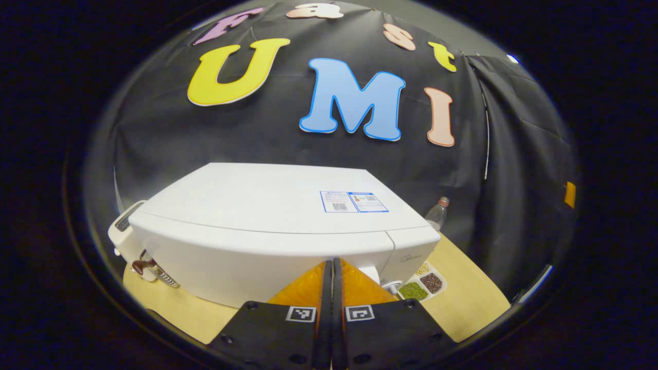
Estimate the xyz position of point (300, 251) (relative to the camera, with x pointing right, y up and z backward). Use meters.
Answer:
(-0.026, -0.065, -0.137)

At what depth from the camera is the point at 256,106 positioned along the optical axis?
0.389 meters

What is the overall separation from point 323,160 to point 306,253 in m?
0.405

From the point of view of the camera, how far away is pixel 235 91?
34.7 centimetres

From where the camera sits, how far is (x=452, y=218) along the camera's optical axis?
682mm

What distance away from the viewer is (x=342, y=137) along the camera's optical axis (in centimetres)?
49.4

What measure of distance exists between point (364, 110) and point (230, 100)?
1.387 ft

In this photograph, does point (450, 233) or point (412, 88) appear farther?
point (450, 233)

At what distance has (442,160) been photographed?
23.06 inches

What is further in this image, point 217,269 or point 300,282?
point 217,269

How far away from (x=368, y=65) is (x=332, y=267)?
0.638 metres

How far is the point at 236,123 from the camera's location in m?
0.388

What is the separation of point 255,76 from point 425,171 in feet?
2.416

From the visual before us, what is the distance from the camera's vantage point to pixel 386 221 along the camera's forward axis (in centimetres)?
19.5

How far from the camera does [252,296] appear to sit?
0.543 feet

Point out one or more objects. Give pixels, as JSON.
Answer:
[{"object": "light wooden table", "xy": [463, 298]}]

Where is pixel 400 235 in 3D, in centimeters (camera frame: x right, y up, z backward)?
(8.2, -6.2, -17.0)

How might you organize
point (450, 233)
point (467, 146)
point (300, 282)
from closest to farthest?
1. point (300, 282)
2. point (467, 146)
3. point (450, 233)
